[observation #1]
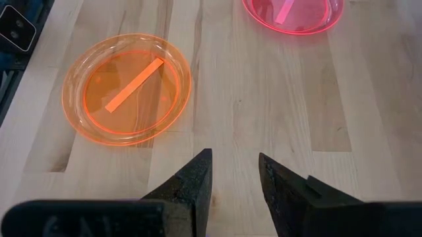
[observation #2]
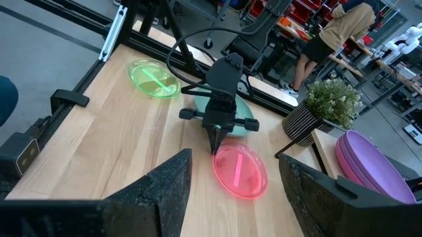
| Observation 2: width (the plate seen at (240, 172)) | 148 millimeters |
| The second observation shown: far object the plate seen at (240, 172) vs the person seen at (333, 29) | The person |
